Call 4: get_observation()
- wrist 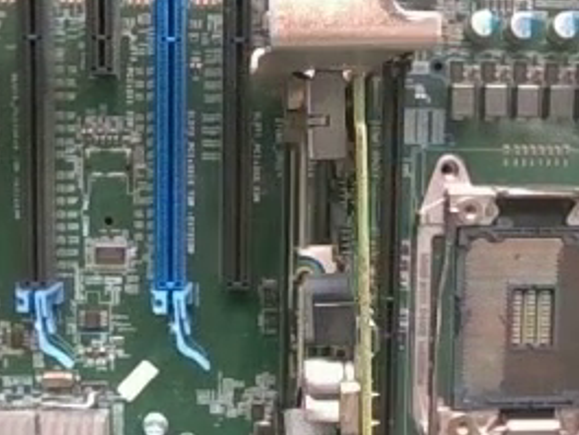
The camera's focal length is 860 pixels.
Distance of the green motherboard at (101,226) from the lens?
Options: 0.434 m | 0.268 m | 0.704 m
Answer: 0.268 m
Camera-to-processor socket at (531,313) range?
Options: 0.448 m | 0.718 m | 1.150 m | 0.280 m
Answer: 0.280 m
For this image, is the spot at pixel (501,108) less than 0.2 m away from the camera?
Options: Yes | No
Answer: No
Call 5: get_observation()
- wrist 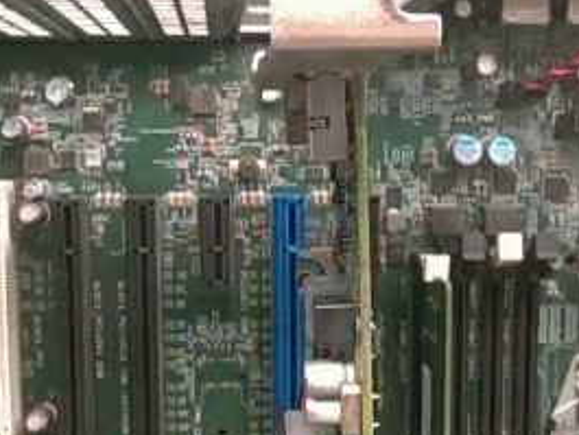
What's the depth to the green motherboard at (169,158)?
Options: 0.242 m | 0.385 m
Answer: 0.242 m
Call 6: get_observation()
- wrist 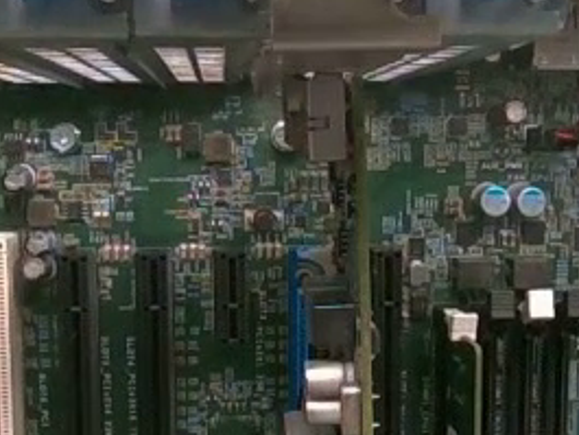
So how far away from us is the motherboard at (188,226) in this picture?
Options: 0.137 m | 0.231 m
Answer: 0.231 m
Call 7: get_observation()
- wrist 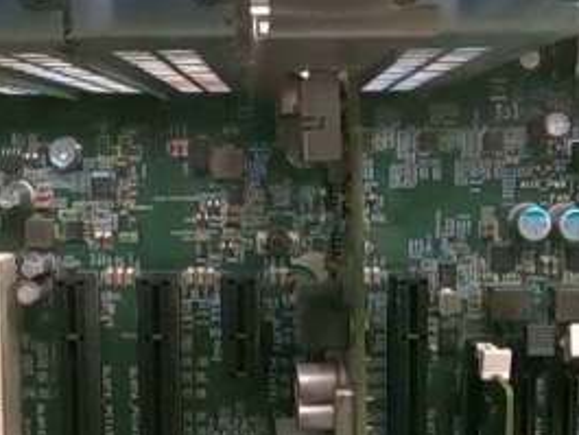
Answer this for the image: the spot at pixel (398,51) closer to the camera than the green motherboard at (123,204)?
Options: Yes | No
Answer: Yes
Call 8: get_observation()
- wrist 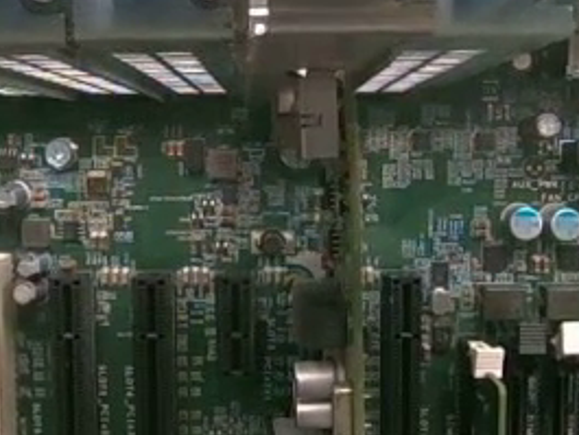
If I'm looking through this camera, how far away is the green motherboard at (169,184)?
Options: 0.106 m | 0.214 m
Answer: 0.214 m
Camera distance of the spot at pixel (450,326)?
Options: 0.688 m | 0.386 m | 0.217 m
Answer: 0.217 m
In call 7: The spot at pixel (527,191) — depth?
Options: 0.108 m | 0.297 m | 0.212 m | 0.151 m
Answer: 0.212 m
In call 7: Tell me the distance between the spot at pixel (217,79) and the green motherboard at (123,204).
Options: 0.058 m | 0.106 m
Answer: 0.058 m
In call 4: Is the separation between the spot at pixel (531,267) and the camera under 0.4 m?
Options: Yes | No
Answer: Yes
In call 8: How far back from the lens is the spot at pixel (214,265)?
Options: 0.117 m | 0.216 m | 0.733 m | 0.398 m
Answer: 0.216 m
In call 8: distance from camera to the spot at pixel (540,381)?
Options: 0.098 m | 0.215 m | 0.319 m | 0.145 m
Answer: 0.215 m
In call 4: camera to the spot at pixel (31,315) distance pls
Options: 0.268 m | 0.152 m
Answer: 0.268 m
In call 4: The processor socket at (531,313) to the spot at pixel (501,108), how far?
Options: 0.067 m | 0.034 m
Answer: 0.067 m
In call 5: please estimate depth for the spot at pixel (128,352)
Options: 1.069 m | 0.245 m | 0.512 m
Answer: 0.245 m
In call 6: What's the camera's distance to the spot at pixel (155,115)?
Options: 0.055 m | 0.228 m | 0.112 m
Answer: 0.228 m
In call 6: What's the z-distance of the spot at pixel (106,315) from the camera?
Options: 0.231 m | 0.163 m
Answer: 0.231 m
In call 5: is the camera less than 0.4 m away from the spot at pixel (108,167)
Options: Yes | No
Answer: Yes
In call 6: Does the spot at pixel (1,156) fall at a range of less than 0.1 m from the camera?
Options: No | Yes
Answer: No
